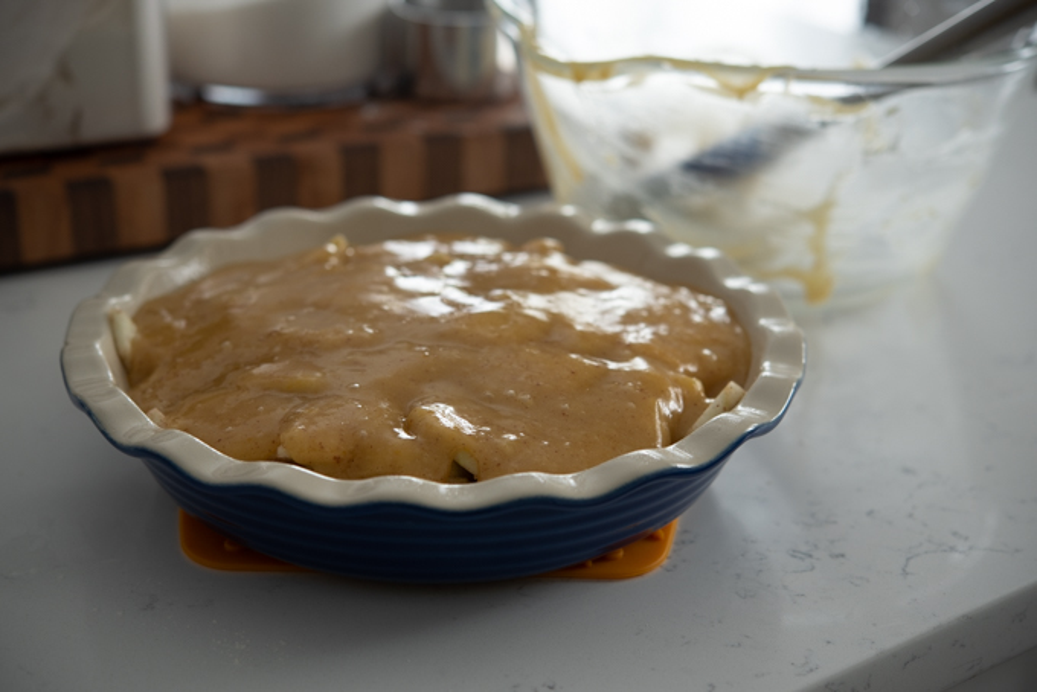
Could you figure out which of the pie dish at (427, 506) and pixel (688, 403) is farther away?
pixel (688, 403)
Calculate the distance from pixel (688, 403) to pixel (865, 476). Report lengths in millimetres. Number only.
107
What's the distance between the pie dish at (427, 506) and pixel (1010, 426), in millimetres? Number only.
308
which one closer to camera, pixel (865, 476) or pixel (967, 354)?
pixel (865, 476)
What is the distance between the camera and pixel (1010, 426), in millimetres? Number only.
679
